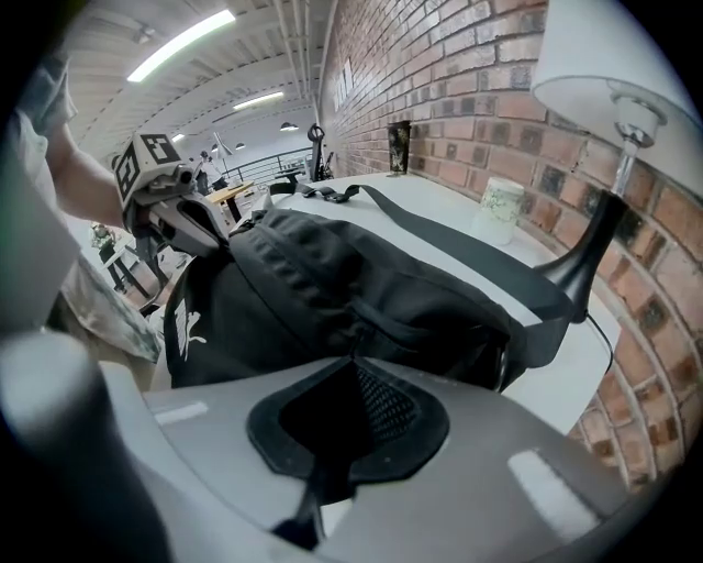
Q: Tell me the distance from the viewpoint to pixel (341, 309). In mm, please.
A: 115
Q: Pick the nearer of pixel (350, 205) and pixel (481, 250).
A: pixel (481, 250)
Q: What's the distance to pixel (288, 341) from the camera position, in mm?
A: 99
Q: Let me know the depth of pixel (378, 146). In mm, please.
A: 820
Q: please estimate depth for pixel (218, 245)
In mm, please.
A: 158
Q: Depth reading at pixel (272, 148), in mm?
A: 3640
